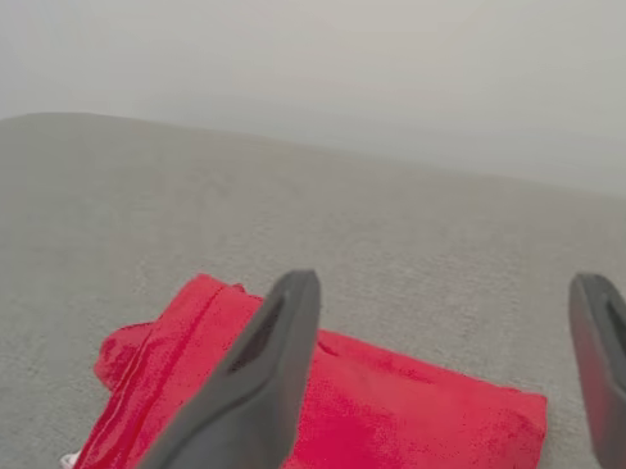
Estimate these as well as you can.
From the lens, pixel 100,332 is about 41 centimeters away.
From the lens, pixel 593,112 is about 58 centimeters away.
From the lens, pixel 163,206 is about 50 centimeters away.
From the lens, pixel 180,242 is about 46 centimeters away.
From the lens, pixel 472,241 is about 40 centimeters away.
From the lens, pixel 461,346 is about 33 centimeters away.
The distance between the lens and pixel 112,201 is 52 centimeters.
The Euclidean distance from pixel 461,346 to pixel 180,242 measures 21 centimeters.
